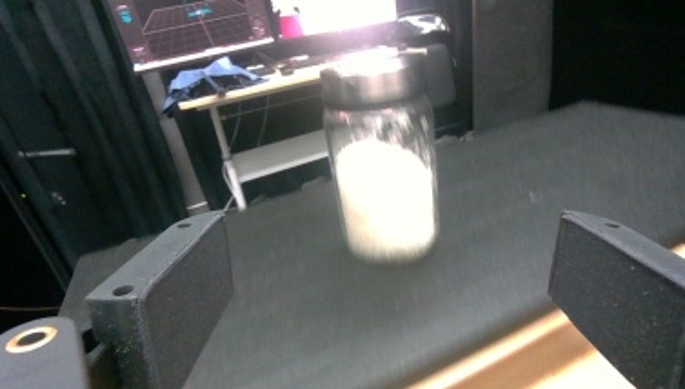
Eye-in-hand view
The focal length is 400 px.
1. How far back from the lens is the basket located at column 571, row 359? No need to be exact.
This photo doesn't show any basket.
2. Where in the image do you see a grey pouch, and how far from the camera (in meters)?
I don't see any grey pouch in this image.
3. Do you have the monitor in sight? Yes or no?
yes
